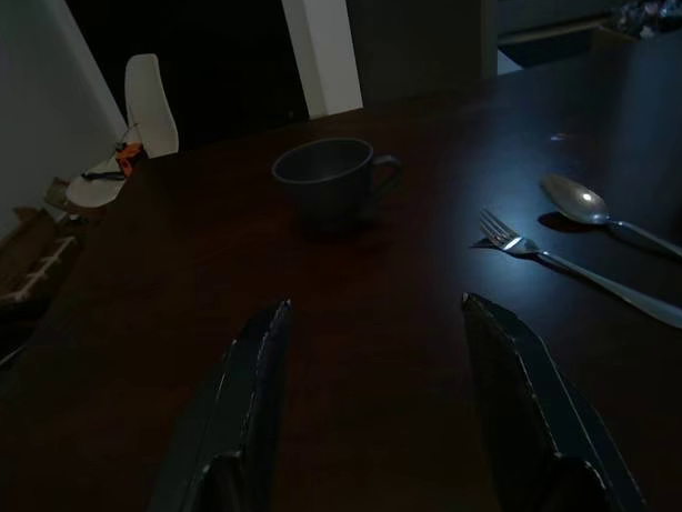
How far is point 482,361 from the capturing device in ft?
0.303

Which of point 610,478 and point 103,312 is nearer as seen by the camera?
point 610,478

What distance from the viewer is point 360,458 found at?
0.232 metres

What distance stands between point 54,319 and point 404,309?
30.3cm

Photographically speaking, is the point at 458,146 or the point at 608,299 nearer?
the point at 608,299

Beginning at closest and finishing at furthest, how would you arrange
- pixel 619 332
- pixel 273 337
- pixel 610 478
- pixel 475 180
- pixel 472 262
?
pixel 610 478 < pixel 273 337 < pixel 619 332 < pixel 472 262 < pixel 475 180

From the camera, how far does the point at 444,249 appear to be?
367 mm

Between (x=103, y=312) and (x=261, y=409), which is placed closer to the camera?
(x=261, y=409)

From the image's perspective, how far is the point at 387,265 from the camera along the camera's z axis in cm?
36.2

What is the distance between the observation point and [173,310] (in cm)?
36.9

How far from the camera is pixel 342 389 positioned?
271 mm

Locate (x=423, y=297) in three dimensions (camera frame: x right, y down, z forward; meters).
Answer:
(0.060, 0.030, 0.327)

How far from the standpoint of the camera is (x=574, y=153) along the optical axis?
0.458 metres

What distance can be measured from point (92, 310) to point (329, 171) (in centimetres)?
25.0

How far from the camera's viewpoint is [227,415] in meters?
0.070

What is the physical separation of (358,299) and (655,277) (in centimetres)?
20.1

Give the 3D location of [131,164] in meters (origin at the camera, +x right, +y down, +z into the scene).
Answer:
(-0.660, -0.287, 1.429)

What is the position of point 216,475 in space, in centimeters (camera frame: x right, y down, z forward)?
(-1.8, 3.2, 6.5)

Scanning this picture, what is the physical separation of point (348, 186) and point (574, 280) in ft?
0.620

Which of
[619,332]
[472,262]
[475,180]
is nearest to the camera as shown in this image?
[619,332]

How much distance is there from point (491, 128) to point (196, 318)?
40.5 centimetres

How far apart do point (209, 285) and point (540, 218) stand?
11.25 inches

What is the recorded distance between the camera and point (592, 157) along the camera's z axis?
0.445m
